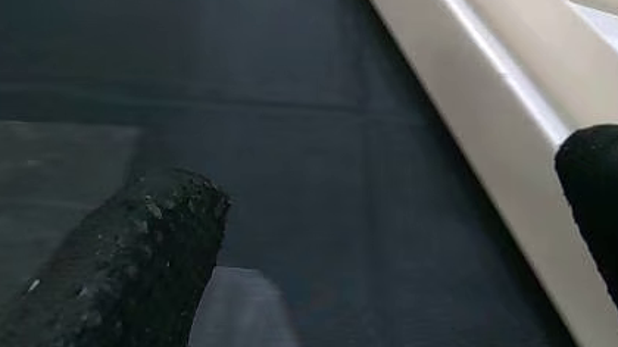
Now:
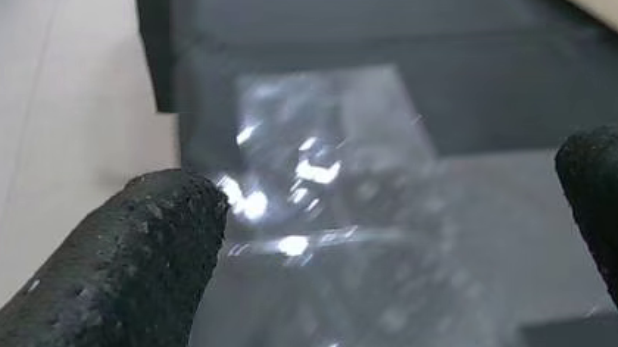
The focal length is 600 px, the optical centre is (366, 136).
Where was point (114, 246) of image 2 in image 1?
on the gripper
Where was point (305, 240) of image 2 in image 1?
out of view
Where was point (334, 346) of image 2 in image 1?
out of view
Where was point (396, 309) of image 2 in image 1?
out of view
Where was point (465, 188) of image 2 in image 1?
hidden
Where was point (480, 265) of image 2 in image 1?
out of view
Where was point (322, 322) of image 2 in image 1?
out of view
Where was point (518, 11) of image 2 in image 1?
[355, 84]
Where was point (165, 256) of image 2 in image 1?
on the gripper
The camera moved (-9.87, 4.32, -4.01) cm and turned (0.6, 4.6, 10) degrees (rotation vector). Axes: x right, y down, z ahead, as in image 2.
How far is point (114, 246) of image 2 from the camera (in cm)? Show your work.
In image 1: it moves with the camera, so can't triangulate
Depth ≈ 7.1 cm
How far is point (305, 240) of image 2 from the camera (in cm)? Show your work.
In image 1: out of view, so can't triangulate
Depth ≈ 17.5 cm
